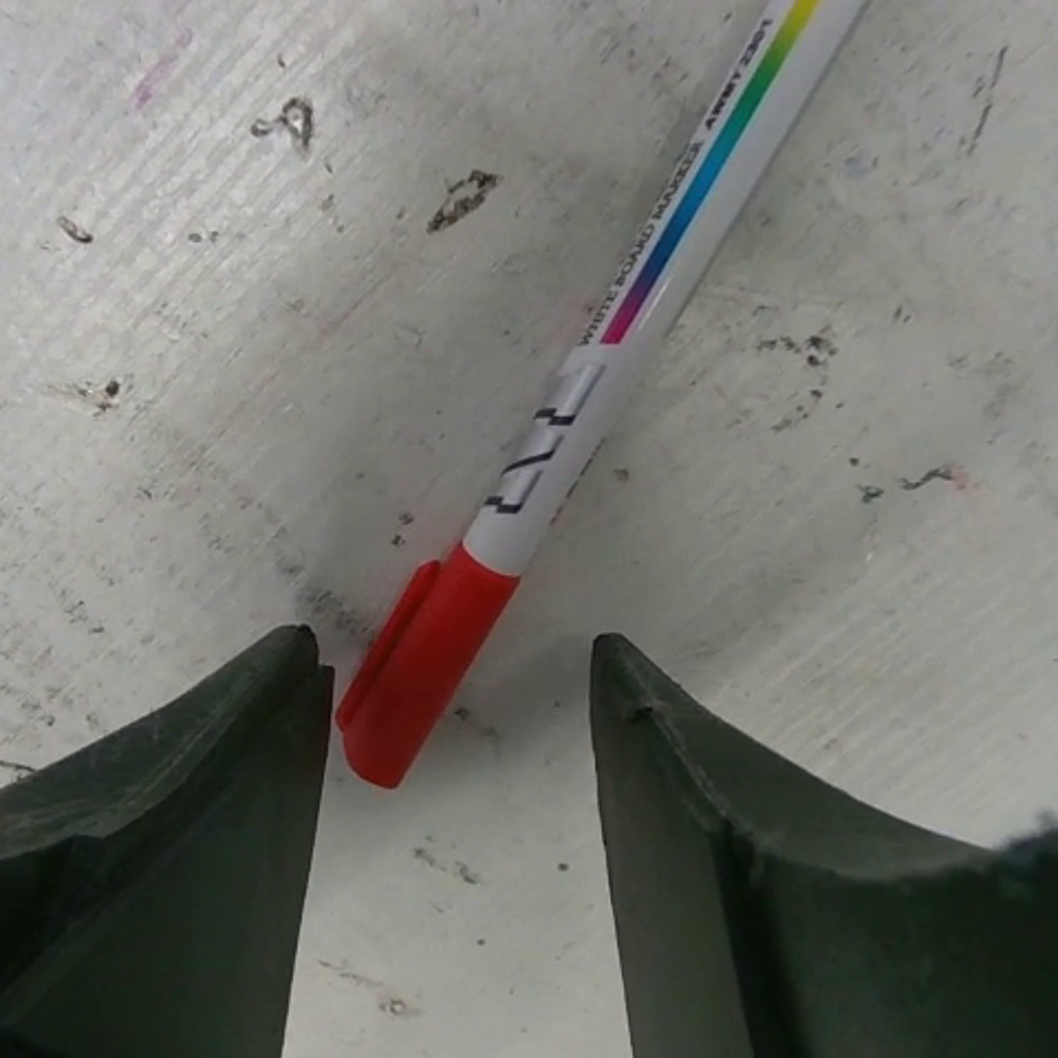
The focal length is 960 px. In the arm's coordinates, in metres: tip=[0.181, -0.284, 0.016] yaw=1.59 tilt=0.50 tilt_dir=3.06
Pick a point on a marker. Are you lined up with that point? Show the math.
Marker: pixel (459, 589)
Going straight down, the gripper lands at: (451, 649)
Error right in the picture ≈ 0.002 m
Error up in the picture ≈ 0.012 m
Picture right, in the arm's axes = (cos(yaw), sin(yaw)) = (cos(1.59), sin(1.59)) = (-0.019, 1.000)
Picture up, in the arm's axes = (-sin(yaw), cos(yaw)) = (-1.000, -0.019)
Move = error right · picture right + error up · picture up = 0.002 · (-0.019, 1.000) + 0.012 · (-1.000, -0.019) = (-0.012, 0.002) m
Goal = tip + move = (0.181, -0.284) + (-0.012, 0.002) = (0.169, -0.282) m
Length of the move = √((-0.012)² + 0.002²) = 0.012 m
Lined up (within 0.02 m)? 0.012 < 0.02, so yes
